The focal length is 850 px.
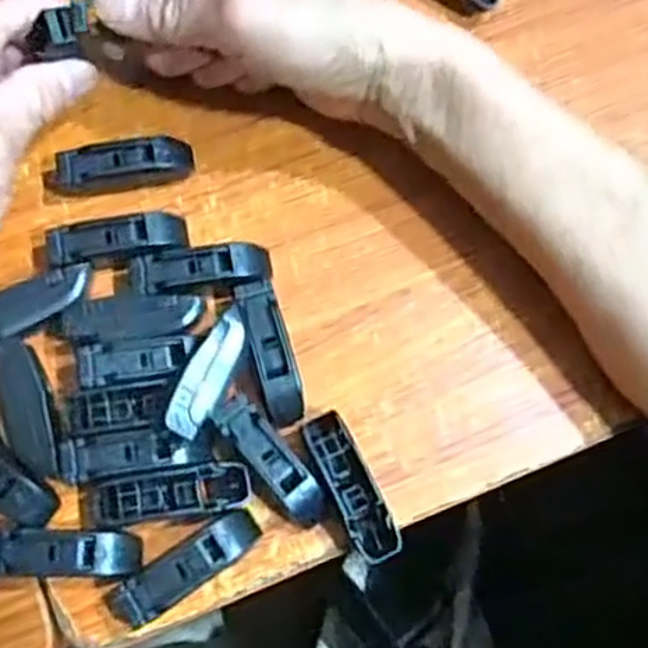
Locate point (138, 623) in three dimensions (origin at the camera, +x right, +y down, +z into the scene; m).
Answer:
(-0.065, 0.104, 0.296)

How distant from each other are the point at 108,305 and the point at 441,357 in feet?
0.44

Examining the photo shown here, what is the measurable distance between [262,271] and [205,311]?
0.092 ft

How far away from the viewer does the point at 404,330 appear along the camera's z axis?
0.35m

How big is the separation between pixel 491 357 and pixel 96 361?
0.510 feet

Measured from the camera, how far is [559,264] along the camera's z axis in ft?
1.05

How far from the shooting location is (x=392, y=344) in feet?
1.14

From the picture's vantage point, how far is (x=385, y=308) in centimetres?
34.9

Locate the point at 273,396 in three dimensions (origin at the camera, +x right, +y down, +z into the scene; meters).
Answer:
(-0.019, 0.027, 0.321)

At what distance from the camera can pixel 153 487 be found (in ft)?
1.02

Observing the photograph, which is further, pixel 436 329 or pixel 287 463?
pixel 436 329

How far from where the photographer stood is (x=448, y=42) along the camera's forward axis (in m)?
0.31

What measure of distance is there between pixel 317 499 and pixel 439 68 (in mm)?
164

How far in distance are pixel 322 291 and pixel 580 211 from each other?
104mm

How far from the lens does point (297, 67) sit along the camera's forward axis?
30.7cm

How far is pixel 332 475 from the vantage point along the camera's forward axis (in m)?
0.32

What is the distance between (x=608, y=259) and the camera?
311 mm

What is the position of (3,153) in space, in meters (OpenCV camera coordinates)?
(-0.118, -0.063, 0.305)

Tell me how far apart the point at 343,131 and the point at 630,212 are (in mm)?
126

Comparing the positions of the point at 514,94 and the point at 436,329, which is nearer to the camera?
the point at 514,94
